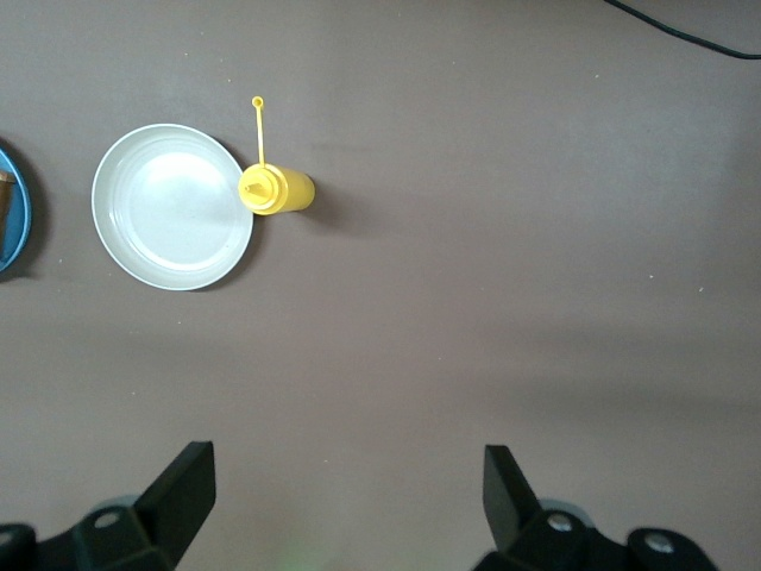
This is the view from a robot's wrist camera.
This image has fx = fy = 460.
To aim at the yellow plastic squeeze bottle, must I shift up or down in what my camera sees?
Up

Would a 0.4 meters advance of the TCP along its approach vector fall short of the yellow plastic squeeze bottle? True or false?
False

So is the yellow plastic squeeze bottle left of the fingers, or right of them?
Left

